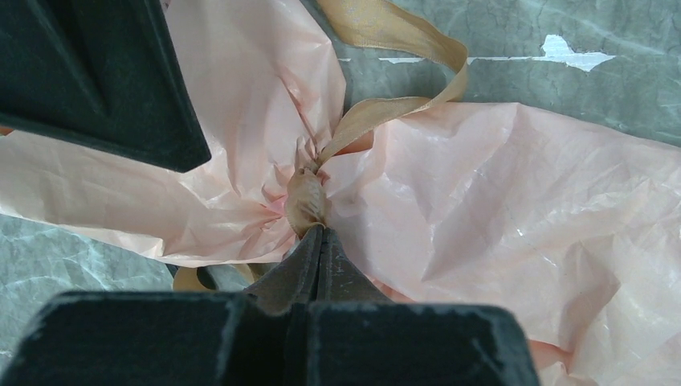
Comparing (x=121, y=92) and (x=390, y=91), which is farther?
(x=390, y=91)

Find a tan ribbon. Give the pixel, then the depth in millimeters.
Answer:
(378, 113), 163 millimeters

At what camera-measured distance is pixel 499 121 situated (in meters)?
0.16

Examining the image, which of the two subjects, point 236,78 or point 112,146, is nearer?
point 112,146

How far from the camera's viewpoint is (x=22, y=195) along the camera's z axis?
14.3 centimetres

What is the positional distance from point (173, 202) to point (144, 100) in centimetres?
7.8

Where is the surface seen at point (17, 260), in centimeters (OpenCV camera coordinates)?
(-25.1, 5.1, 26.7)

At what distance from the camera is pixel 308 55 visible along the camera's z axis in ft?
0.61

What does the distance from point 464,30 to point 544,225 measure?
0.355 feet

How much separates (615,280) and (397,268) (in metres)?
0.10

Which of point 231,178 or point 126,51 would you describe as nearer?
point 126,51

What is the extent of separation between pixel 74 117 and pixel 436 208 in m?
0.14

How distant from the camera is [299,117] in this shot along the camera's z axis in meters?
0.18

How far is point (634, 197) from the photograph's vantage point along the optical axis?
15.3 centimetres

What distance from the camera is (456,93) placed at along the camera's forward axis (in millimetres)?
170

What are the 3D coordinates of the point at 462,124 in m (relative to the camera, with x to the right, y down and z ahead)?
(0.057, -0.033, 0.160)

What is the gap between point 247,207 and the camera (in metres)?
0.18

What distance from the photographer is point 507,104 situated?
6.35 inches
